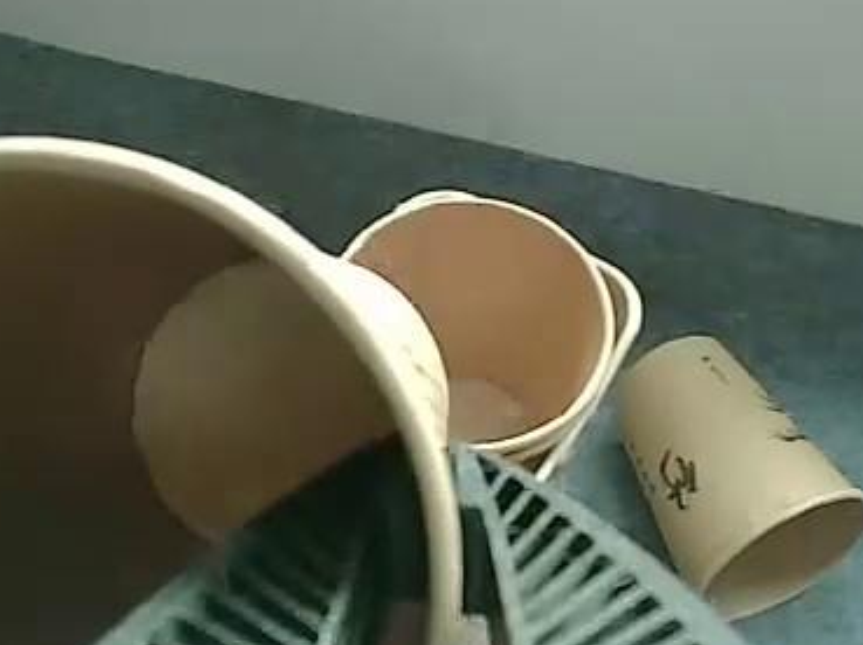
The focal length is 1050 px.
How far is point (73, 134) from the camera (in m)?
0.565
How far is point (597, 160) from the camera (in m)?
0.507
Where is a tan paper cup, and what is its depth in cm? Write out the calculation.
Position in the image: (754, 510)
Edges: (662, 533), (785, 415)
Size in pixels = √((785 − 662)² + (533 − 415)²) = 170 px
Physical size ≈ 6.3 cm
Depth = focal length × physical size ÷ size in pixels = 1050 × 6.3 ÷ 170 = 38.9 cm
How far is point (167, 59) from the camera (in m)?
0.519
